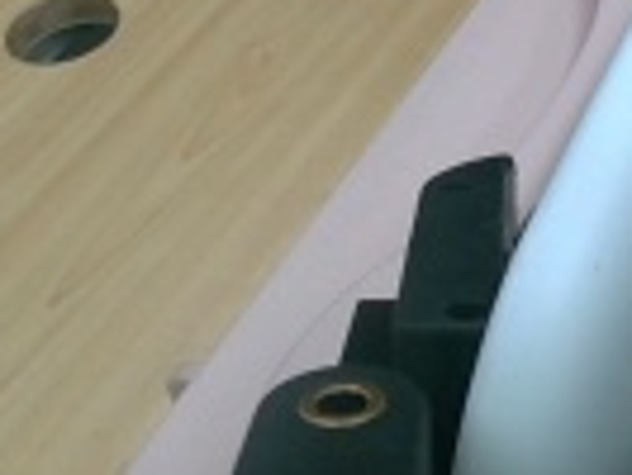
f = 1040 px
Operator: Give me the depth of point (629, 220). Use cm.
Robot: Around 8.3 cm
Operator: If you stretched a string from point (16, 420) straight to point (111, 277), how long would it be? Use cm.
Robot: Around 6.0 cm
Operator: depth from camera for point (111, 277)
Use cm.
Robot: Around 38.7 cm
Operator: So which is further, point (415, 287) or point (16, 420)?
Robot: Point (16, 420)
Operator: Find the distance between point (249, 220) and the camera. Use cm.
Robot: Around 39.2 cm
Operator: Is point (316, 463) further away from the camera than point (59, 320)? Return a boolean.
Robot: False
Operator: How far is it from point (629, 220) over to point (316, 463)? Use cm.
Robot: Around 3.3 cm
